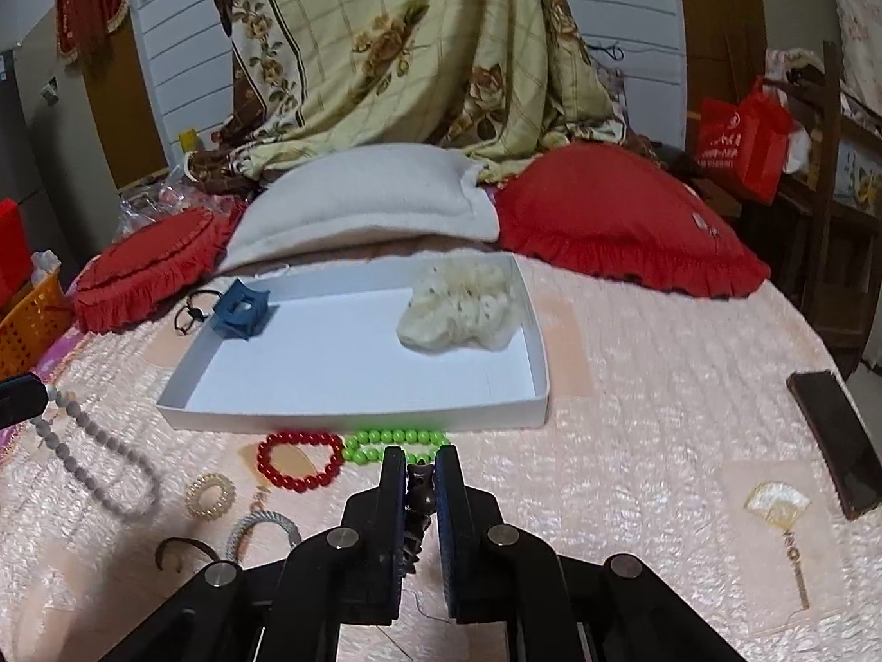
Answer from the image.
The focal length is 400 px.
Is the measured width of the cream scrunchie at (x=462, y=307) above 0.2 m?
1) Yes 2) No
2) No
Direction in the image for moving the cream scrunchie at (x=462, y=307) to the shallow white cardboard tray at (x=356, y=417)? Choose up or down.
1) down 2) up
1) down
